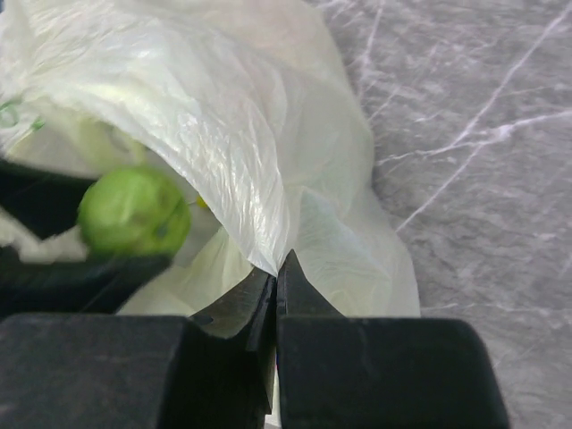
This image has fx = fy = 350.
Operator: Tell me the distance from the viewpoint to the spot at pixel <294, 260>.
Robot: ~5.0 inches
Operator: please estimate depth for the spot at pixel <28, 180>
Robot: ~8.8 inches
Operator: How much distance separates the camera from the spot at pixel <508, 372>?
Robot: ~11.8 inches
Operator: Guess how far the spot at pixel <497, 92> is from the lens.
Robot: ~13.2 inches
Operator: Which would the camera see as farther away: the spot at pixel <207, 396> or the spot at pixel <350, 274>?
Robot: the spot at pixel <350, 274>
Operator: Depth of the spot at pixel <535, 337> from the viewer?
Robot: ~11.8 inches
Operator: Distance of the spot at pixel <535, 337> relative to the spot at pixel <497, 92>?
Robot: ~8.9 inches
